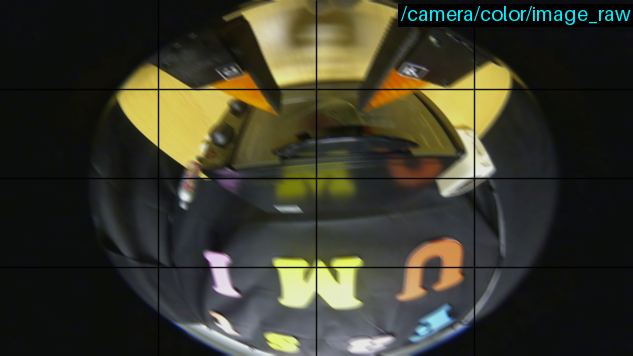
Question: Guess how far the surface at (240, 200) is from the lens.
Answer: about 60.1 cm

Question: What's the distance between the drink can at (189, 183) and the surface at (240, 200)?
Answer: about 25.4 cm

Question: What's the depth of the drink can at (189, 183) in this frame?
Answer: about 37.9 cm

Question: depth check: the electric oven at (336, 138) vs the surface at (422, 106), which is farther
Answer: the surface at (422, 106)

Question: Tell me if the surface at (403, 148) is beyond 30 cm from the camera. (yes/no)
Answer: no

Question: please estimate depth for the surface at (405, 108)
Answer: about 16.9 cm

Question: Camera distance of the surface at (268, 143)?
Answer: about 15.6 cm

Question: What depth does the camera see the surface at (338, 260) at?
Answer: about 46.0 cm

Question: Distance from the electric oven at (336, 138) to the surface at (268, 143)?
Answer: about 7.4 cm

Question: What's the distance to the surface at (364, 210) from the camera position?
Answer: about 50.9 cm

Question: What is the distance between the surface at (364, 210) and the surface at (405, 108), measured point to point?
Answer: about 41.7 cm

